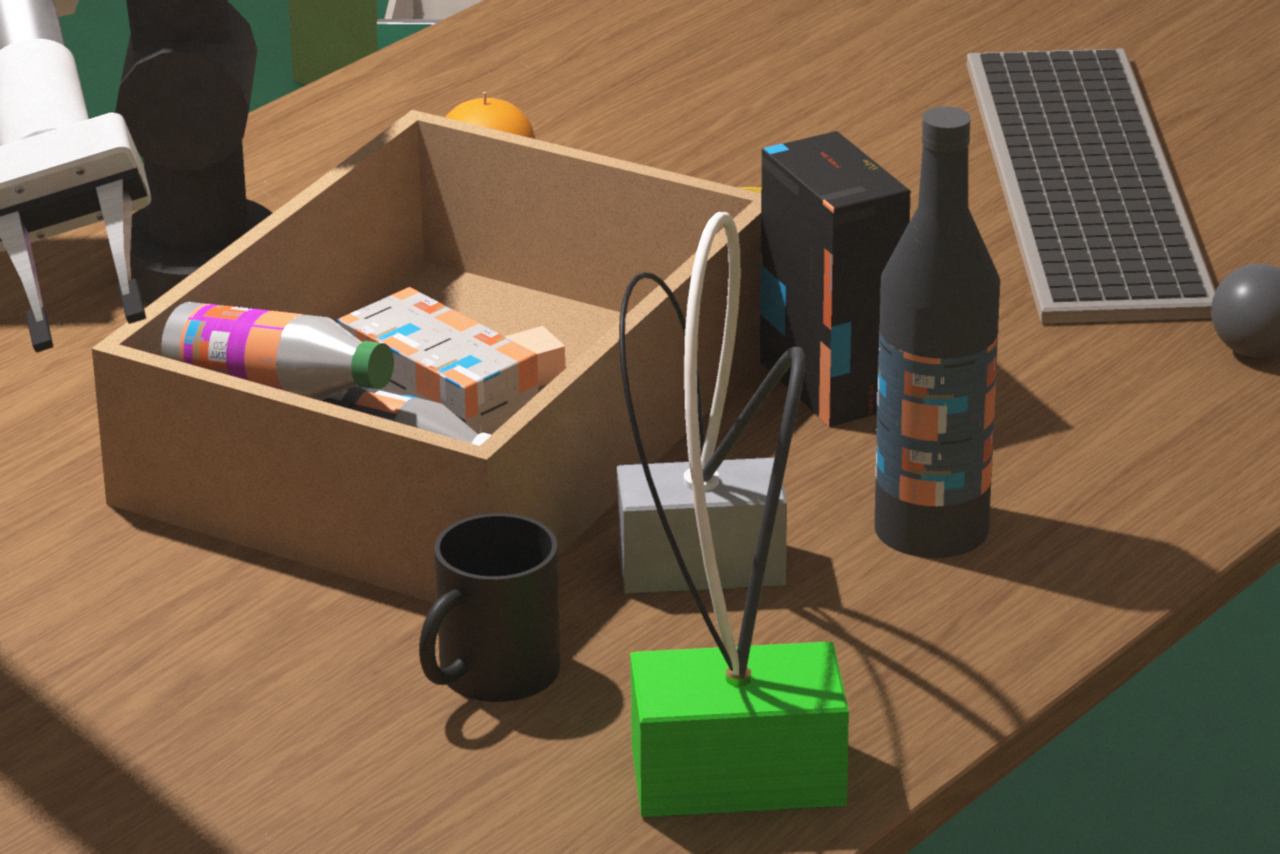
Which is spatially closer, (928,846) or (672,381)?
(672,381)

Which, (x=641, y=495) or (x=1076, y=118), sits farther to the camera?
(x=1076, y=118)

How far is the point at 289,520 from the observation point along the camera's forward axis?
2.49 metres

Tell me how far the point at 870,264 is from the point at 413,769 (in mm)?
519

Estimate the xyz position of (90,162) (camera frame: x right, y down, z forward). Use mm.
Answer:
(-294, -142, 2051)

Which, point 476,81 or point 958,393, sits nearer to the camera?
point 958,393

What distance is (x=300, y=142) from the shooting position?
3.03m

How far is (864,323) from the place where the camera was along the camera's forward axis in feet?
8.57

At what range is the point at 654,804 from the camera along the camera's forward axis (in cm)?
225.1

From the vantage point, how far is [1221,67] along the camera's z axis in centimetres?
313.2

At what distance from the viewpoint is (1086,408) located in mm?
2662

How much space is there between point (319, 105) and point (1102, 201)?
644 millimetres

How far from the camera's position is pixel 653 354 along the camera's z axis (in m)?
2.56

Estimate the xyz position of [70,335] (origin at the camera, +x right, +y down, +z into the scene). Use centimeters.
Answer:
(-41.1, -6.6, 276.3)

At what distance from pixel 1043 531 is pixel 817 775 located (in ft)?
1.14

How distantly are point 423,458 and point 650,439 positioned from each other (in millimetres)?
233

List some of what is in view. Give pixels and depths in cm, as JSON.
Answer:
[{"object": "bottle", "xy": [276, 349], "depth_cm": 247.5}, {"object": "ball", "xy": [1249, 310], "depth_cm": 268.0}]

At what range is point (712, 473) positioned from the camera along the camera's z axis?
2.44 meters
